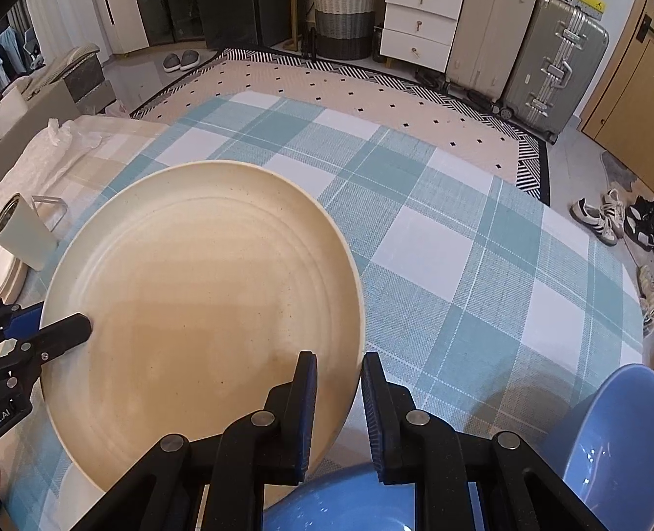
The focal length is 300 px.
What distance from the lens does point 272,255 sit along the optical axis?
0.172 meters

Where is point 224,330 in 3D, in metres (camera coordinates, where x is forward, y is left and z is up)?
(0.162, 0.059, -0.036)

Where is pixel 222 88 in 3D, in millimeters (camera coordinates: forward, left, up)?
(1406, 589, 1010)

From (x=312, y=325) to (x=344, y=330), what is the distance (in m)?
0.021

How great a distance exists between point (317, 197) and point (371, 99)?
1271mm

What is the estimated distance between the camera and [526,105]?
45.20 inches

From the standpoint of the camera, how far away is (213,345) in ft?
0.520

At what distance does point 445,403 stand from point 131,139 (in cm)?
79.3

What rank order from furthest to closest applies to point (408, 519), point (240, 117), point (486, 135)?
point (486, 135) → point (240, 117) → point (408, 519)

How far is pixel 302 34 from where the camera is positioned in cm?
154.4

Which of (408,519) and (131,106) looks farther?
(131,106)

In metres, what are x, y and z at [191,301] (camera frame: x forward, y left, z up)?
(0.168, 0.082, -0.021)

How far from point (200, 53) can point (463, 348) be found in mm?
2563

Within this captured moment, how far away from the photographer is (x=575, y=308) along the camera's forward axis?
239mm

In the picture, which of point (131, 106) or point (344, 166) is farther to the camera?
point (131, 106)

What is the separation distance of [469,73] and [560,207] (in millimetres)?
844

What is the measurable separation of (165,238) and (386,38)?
1755 millimetres

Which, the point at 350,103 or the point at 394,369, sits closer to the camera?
the point at 394,369

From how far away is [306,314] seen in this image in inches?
6.22

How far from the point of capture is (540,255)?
0.887 feet

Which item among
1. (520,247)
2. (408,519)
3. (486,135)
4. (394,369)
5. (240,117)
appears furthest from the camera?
(486,135)

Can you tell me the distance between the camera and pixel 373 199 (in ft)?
0.993

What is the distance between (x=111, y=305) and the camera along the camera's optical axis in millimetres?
161
